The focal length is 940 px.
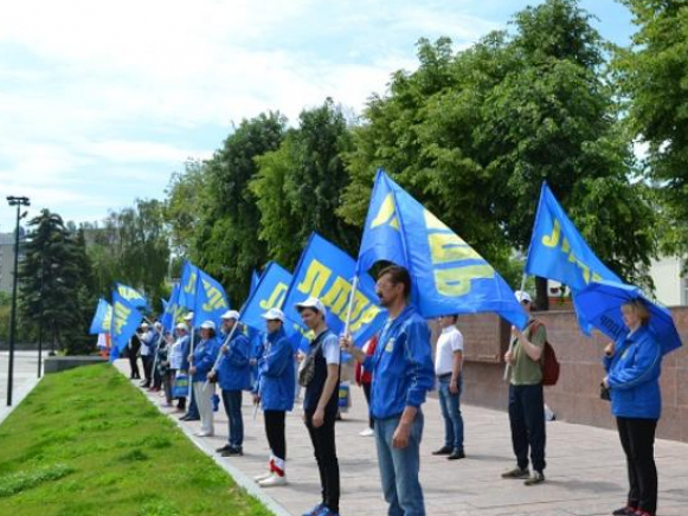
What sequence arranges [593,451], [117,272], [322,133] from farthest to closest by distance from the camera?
[117,272]
[322,133]
[593,451]

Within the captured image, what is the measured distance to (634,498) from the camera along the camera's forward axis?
7568 millimetres

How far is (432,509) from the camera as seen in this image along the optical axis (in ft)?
26.9

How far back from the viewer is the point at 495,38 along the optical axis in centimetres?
2662

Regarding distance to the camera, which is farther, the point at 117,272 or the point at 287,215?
the point at 117,272

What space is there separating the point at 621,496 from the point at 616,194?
14.6 meters

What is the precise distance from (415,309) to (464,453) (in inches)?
240

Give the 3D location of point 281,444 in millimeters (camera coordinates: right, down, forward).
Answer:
(-642, 1915, 9708)

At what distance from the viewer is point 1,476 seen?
12634mm

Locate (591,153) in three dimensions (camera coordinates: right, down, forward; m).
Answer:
(5.97, -2.53, 22.48)

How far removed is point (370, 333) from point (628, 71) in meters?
14.1

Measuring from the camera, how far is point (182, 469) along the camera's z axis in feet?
35.5

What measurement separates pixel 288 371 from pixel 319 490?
4.05ft

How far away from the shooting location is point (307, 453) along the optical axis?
12382mm

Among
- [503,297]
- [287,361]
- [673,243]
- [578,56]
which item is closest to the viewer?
[503,297]

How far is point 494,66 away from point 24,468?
16764 millimetres

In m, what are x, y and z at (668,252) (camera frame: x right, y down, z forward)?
(7.51, -0.12, 21.47)

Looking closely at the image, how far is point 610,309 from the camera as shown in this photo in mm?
8379

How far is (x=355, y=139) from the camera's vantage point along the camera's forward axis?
98.6 ft

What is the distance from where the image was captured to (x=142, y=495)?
935cm

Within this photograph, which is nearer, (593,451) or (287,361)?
(287,361)

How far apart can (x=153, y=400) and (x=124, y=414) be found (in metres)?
3.94

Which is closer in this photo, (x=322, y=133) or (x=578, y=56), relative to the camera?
(x=578, y=56)
